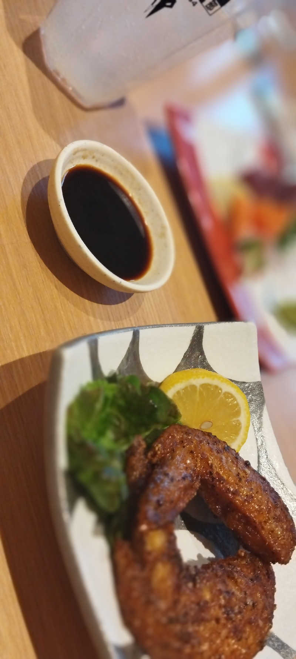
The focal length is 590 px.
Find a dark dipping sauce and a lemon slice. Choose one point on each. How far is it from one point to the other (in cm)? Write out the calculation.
Dark dipping sauce: at (108, 221), depth ≈ 31.4 cm
Lemon slice: at (210, 404), depth ≈ 29.7 cm
Gap in the image plane ≈ 10.8 cm
Depth gap = 31.4 − 29.7 = 1.7 cm
Straight-line distance = √(gap in the image plane² + depth gap²) = √(10.8² + 1.7²) = 10.9 cm
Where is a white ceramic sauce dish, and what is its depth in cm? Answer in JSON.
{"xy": [139, 198], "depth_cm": 32.9}
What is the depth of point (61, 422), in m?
0.203
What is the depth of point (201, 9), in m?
0.328
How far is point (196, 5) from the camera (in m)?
0.326
